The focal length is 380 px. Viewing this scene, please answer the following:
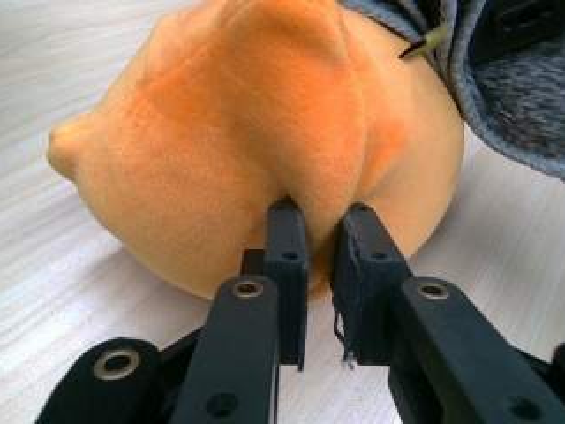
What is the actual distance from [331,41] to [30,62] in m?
0.227

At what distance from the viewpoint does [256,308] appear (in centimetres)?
6.5

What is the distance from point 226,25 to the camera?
3.49 inches

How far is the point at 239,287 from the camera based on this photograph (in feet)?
0.238

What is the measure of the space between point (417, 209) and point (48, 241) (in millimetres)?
153

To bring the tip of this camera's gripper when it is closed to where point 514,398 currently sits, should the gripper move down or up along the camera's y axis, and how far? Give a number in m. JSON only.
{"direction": "down", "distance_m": 0.017}

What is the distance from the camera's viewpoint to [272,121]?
0.090m

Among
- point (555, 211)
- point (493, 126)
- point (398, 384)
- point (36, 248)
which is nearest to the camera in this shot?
point (398, 384)

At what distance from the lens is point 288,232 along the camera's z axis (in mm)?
87

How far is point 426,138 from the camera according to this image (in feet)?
0.410

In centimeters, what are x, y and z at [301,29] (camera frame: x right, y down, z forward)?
(0.4, -4.0, 8.4)

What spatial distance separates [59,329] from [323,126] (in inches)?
5.04

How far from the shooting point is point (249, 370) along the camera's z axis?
5.2 cm

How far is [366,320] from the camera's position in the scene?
78 mm

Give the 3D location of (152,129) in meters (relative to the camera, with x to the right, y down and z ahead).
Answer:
(-0.035, -0.022, 0.102)

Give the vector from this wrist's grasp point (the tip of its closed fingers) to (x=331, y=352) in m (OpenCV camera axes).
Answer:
(0.010, 0.054, 0.051)

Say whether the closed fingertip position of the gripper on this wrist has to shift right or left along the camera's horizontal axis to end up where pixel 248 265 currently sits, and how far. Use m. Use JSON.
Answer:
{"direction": "left", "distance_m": 0.018}

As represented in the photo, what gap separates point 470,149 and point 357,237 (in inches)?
9.66

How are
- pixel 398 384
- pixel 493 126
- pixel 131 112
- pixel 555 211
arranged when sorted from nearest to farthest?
pixel 398 384 < pixel 131 112 < pixel 493 126 < pixel 555 211

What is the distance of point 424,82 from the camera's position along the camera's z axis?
0.121m

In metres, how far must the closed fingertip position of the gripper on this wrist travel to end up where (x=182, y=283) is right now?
0.046

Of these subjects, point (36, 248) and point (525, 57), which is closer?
point (525, 57)

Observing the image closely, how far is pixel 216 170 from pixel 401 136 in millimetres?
53

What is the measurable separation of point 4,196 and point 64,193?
2.5 centimetres

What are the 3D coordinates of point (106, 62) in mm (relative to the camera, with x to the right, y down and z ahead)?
(-116, -99, 251)

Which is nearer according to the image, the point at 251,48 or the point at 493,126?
the point at 251,48

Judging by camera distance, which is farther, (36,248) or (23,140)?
(23,140)
